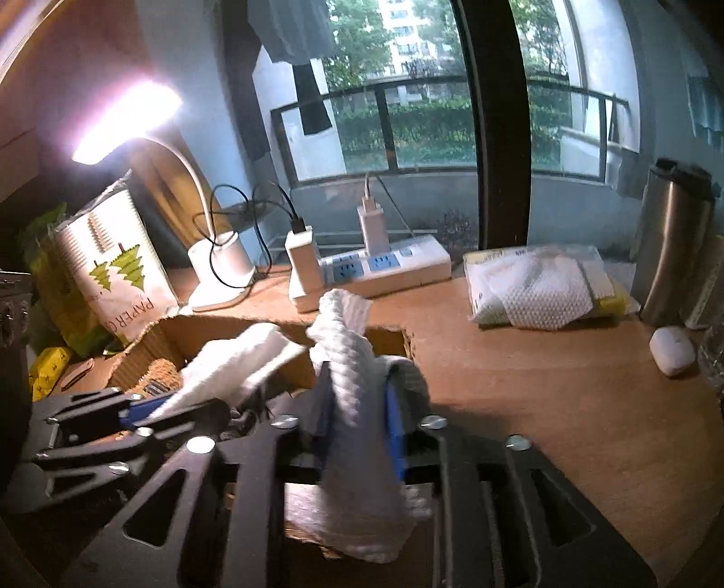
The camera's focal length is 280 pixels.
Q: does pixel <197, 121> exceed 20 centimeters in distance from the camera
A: yes
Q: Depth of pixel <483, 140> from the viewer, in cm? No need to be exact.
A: 30
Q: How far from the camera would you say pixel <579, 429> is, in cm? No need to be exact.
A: 13
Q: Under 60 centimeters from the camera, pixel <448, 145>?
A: yes
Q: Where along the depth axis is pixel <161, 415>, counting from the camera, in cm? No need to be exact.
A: 10
